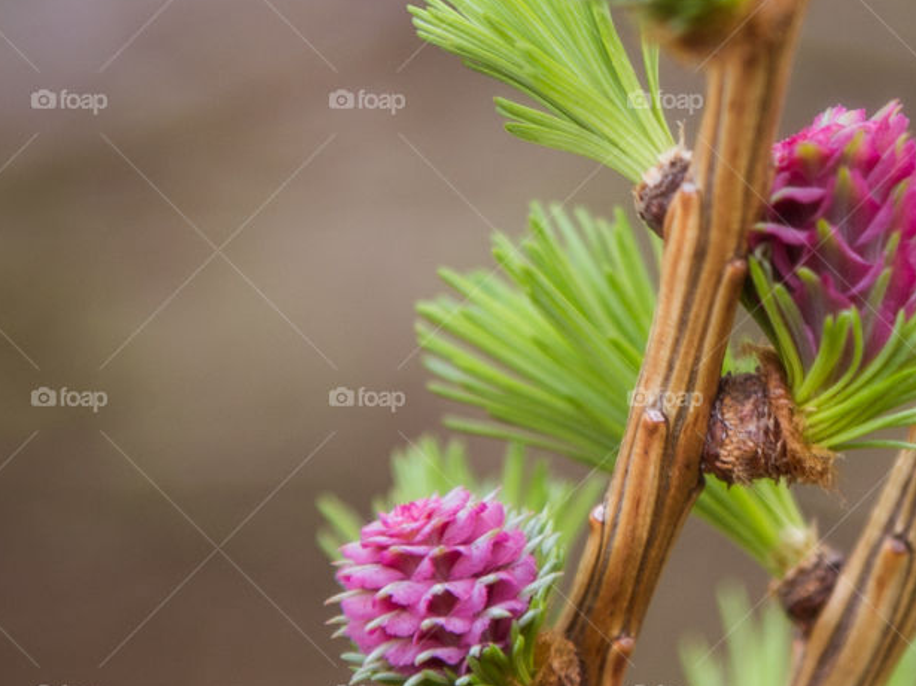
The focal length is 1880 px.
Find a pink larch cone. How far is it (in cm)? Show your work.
Position in the image: (855, 222)
Opposite edges: (846, 109), (867, 359)
Size in pixels = √((867 - 846)² + (359 - 109)²) = 251 px
Real size ≈ 1.3 cm
Distance from the camera = focal length · real size / size in pixels = 1880 · 1.3 / 251 = 9.7 cm
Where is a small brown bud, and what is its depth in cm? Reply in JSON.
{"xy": [660, 188], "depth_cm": 10.4}
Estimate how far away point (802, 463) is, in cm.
10.3
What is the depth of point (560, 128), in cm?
10.9
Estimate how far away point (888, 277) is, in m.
0.098
